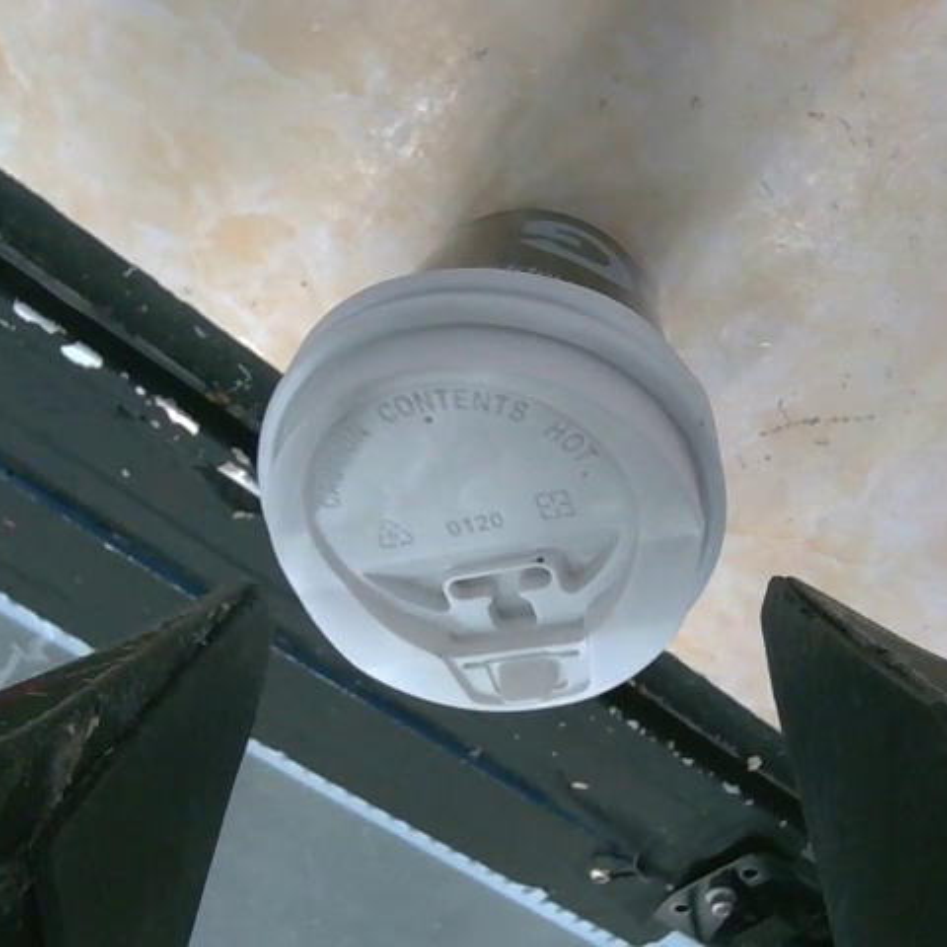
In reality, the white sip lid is 8cm wide.
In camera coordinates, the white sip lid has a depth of 14cm.
